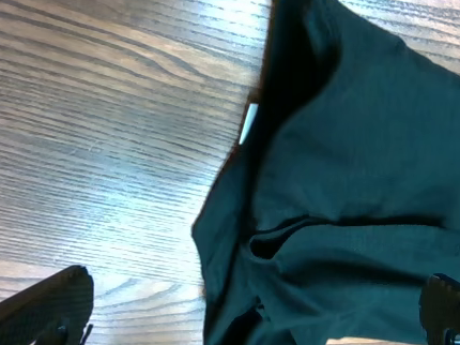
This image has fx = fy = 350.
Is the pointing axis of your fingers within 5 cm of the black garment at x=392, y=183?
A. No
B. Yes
A
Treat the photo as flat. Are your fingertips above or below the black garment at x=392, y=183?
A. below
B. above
A
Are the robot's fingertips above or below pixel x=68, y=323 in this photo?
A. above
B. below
A
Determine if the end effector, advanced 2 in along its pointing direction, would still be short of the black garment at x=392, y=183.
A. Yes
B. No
A
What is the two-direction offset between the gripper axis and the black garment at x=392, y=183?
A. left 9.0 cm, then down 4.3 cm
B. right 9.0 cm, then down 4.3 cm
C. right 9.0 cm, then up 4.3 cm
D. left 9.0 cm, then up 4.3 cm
B
